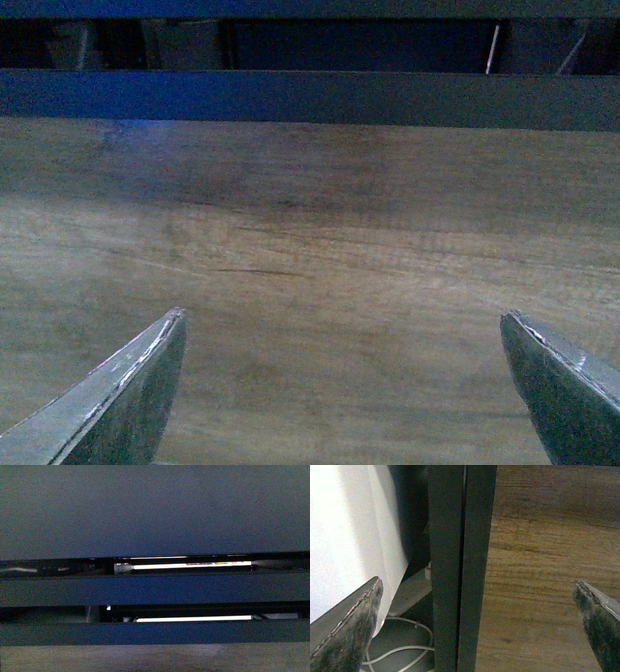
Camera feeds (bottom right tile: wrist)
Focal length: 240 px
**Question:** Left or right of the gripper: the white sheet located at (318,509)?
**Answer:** left

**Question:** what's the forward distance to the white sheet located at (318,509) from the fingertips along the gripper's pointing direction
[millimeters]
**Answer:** 90

